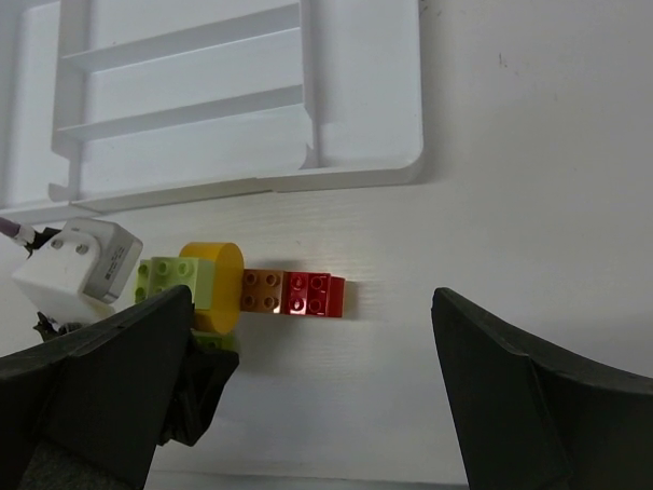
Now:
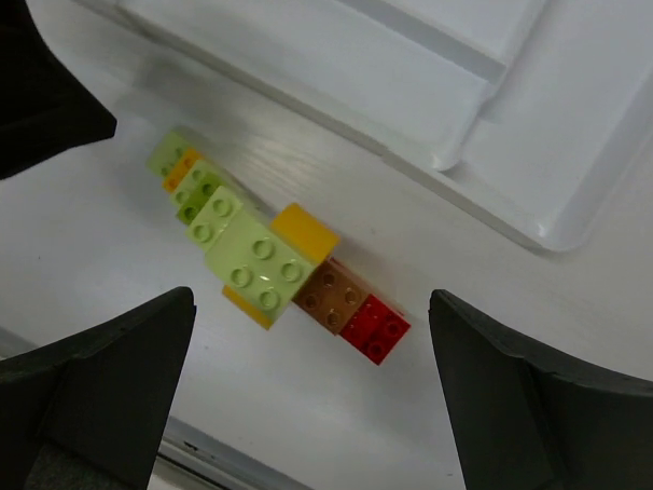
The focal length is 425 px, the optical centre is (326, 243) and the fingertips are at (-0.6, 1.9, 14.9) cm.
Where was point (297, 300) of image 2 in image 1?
[241, 307]
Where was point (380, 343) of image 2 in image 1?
[315, 299]
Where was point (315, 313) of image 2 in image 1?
[256, 308]
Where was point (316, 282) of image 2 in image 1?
[245, 284]
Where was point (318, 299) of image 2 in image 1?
[253, 296]
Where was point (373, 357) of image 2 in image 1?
[316, 312]
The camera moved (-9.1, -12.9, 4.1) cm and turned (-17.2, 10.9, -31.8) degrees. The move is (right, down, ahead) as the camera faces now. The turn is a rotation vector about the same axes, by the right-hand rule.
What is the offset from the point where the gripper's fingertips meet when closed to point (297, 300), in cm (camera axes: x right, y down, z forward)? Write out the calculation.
In image 1: (241, 307)
Lens distortion: small
Without the rotation = (241, 307) rotated by (17.2, -10.9, 31.8) degrees = (167, 102)
Disparity in y = 102 - 300 = -198 px
Pixels from centre = 102 - 243 = -141 px
Depth = (focal length · move down - pixels from centre · move ahead) / disparity = (425 · (-12.9) - (-141) · 4.1) / (-198) = (-5482.5 - (-578.1)) / (-198) = -4904.4 / (-198) = 24.8 cm
Right of the camera = (x - centre x) · depth / focal length = (297 - 326) · 24.8 / 425 = -1.7 cm
Down from the camera = (y - centre y) · depth / focal length = (300 - 243) · 24.8 / 425 = 3.3 cm
From the fingertips = (right, down, depth) - fingertips = (-1.7, 3.3, 24.8) - (-0.6, 1.9, 14.9) = (-1.1, 1.4, 9.9) cm
Between the fingers? no
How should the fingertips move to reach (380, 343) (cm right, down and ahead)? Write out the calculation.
In image 1: (315, 299)
Lens distortion: small
Without the rotation = (315, 299) rotated by (17.2, -10.9, 31.8) degrees = (242, 139)
Disparity in y = 139 - 343 = -204 px
Pixels from centre = 139 - 243 = -104 px
Depth = (focal length · move down - pixels from centre · move ahead) / disparity = (425 · (-12.9) - (-104) · 4.1) / (-204) = (-5482.5 - (-426.4)) / (-204) = -5056.1 / (-204) = 24.8 cm
Right of the camera = (x - centre x) · depth / focal length = (380 - 326) · 24.8 / 425 = 3.2 cm
Down from the camera = (y - centre y) · depth / focal length = (343 - 243) · 24.8 / 425 = 5.8 cm
From the fingertips = (right, down, depth) - fingertips = (3.2, 5.8, 24.8) - (-0.6, 1.9, 14.9) = (3.8, 3.9, 9.9) cm
Between the fingers? no
